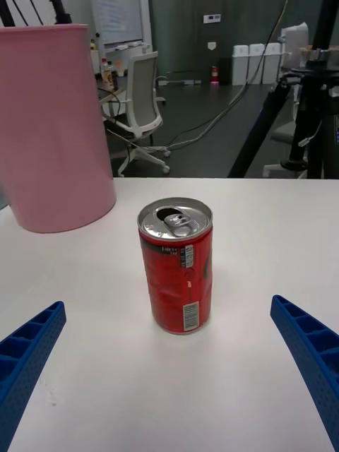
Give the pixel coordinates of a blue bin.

I can't find the blue bin in this picture.

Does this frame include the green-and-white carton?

No

